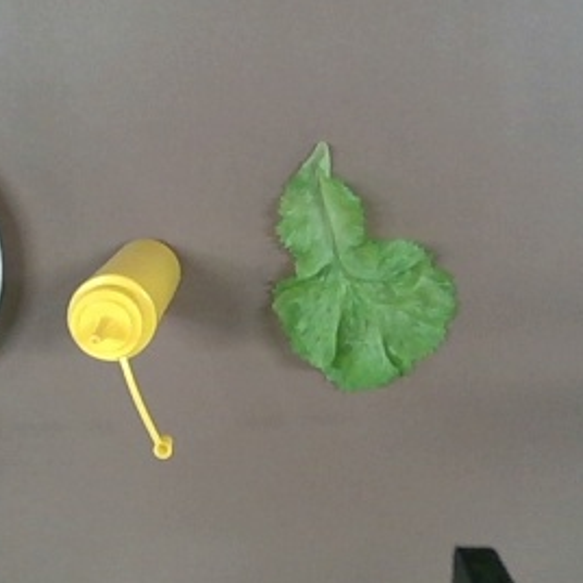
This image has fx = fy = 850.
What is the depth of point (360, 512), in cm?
62.1
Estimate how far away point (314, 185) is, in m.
0.567
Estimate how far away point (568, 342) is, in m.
0.596
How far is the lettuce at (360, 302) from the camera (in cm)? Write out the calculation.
True size ~ 14.3 cm
Edges: (277, 213), (417, 362)
Size in the image = sqrt((417 - 277)**2 + (362 - 213)**2) = 204 px
Depth = focal length * true size / size in the image = 850 * 14.3 / 204 = 59.6 cm
